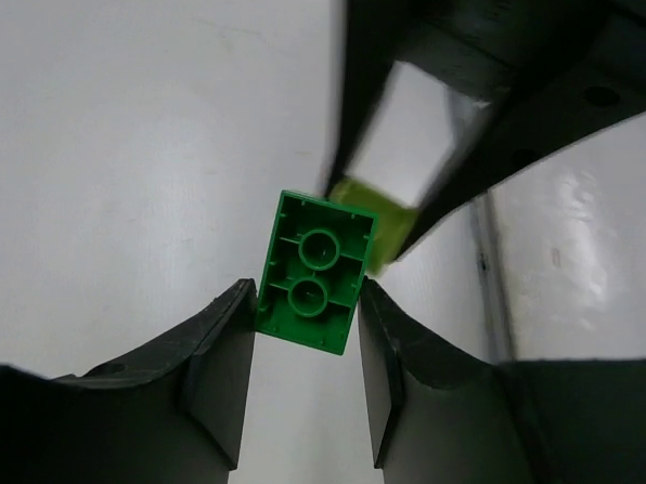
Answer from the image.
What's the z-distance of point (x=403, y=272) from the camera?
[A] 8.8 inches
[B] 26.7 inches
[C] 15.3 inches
C
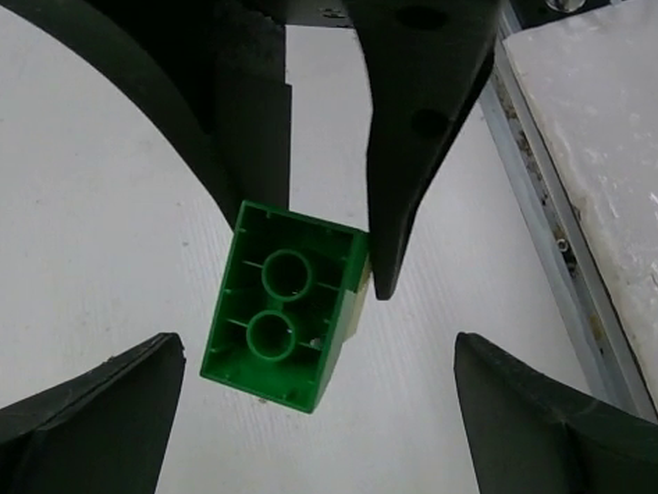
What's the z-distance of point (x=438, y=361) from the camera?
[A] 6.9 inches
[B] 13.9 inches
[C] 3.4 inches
B
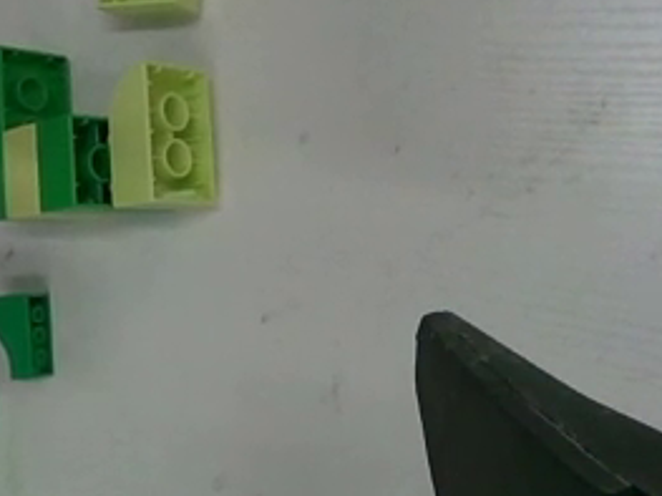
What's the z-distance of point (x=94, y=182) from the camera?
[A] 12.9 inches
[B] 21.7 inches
A
